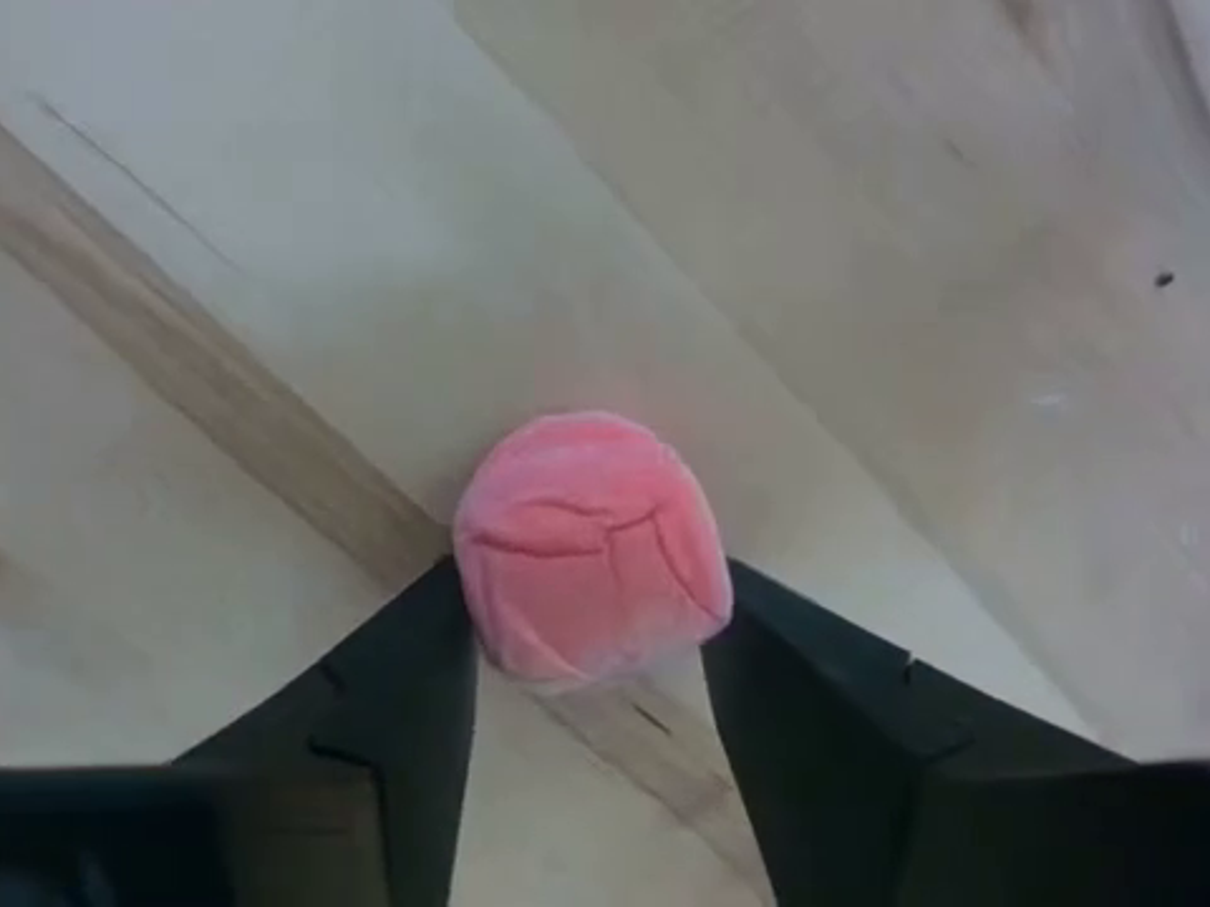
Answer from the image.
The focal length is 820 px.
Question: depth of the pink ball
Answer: 3.3 inches.

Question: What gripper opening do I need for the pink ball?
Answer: 1.1 inches.

